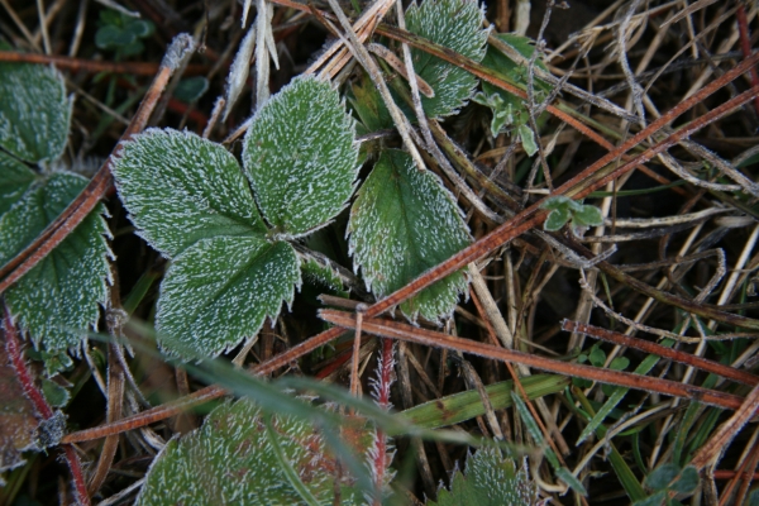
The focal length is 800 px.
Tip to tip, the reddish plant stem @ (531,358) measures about 3.1 in.
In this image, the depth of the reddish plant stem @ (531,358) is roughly 5.8 in.
